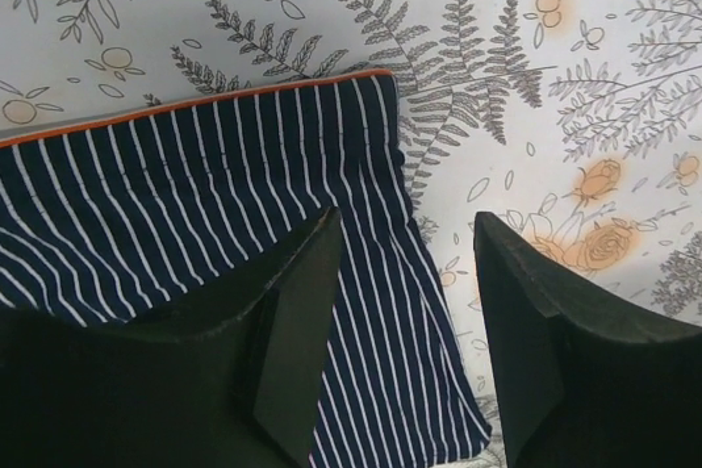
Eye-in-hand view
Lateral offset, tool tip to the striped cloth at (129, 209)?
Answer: 93 mm left
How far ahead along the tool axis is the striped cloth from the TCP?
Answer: approx. 14 mm
